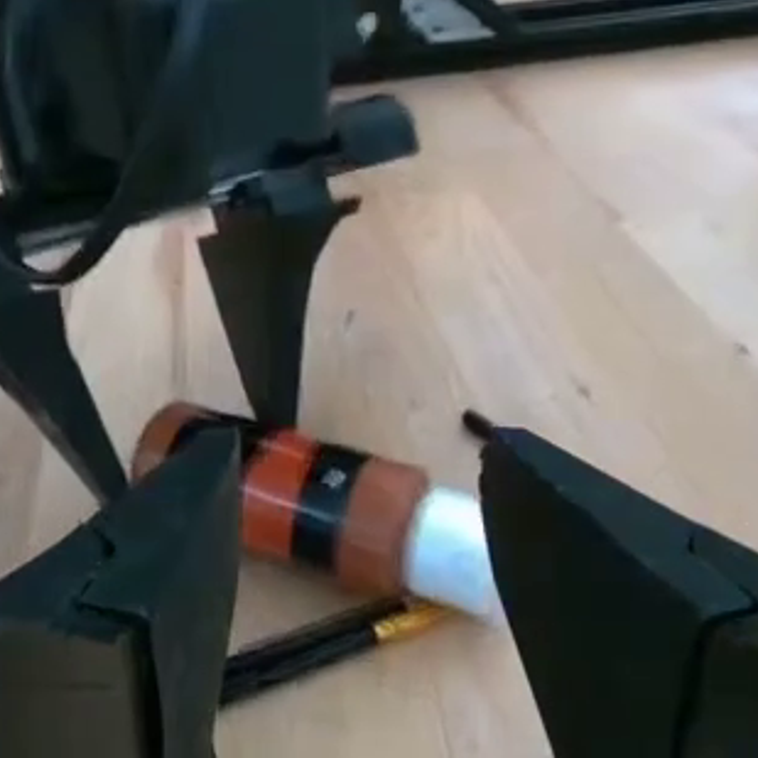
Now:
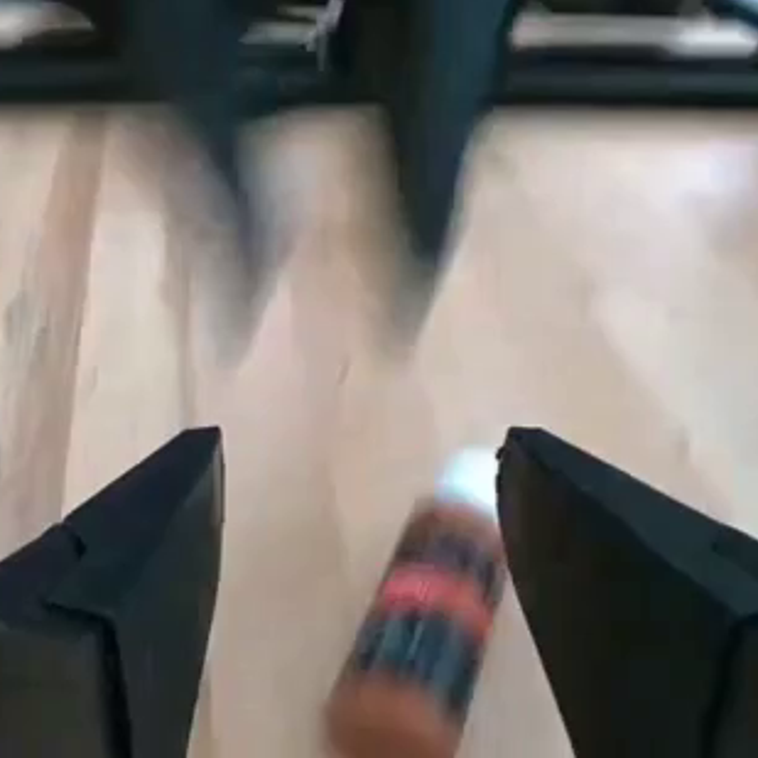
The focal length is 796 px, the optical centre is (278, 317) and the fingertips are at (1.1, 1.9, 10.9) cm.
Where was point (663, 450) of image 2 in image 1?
[718, 363]
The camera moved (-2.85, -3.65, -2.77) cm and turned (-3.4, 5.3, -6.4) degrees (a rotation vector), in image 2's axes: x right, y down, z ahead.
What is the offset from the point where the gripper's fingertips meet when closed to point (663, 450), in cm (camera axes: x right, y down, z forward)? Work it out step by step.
Match in image 1: (718, 363)
Lens distortion: small
Corrected for the turn = (718, 363) rotated by (3.4, -5.3, 6.4) degrees = (620, 357)
Disparity in y = 357 - 450 = -93 px
Pixels from centre = 357 - 317 = 40 px
Depth = (focal length · move down - pixels from centre · move ahead) / disparity = (796 · (-3.65) - 40 · (-2.77)) / (-93) = (-2905.4 - (-110.8)) / (-93) = -2794.6 / (-93) = 30.0 cm
Right of the camera = (x - centre x) · depth / focal length = (663 - 278) · 30.0 / 796 = 14.5 cm
Down from the camera = (y - centre y) · depth / focal length = (450 - 317) · 30.0 / 796 = 5.0 cm
Offset = (right, down, depth) - fingertips = (14.5, 5.0, 30.0) - (1.1, 1.9, 10.9) = (13.4, 3.1, 19.1) cm
Between the fingers? no
